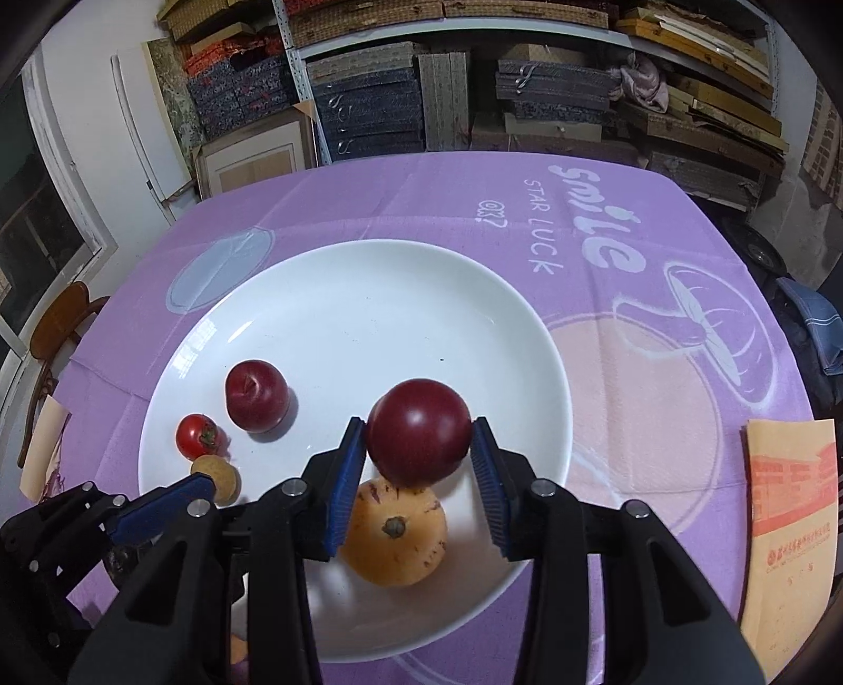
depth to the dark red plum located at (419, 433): 10.7 cm
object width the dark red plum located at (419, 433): 4.0 cm
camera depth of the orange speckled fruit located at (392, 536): 10.5 cm
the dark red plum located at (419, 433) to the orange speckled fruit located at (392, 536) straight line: 4.2 cm
